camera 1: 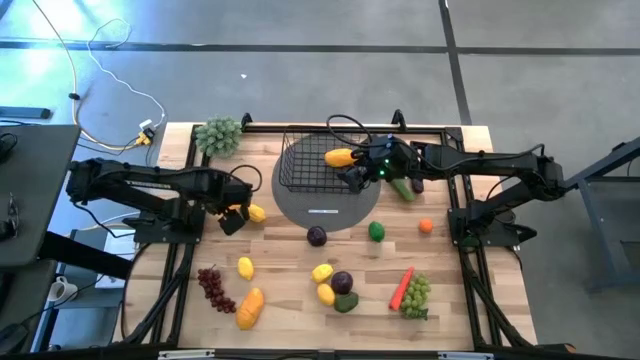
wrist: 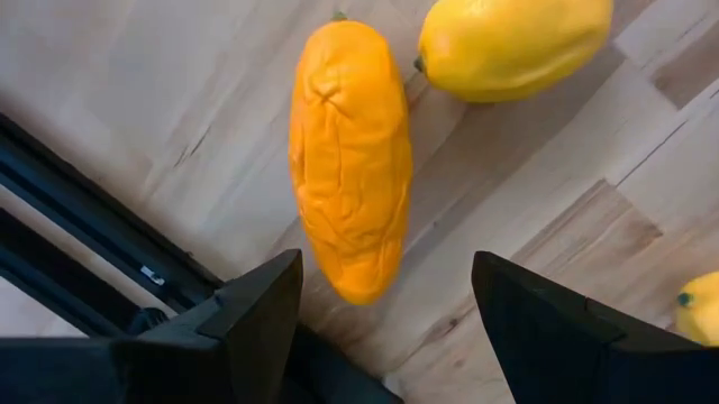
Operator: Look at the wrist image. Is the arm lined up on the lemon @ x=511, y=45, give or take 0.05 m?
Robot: No
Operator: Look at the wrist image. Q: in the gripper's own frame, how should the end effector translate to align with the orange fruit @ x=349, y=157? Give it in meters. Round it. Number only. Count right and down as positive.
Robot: [-0.01, -0.03]
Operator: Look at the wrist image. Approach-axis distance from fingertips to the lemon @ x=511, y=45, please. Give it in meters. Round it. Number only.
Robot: 0.03
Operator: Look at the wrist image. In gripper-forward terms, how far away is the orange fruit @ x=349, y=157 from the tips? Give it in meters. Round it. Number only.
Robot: 0.03
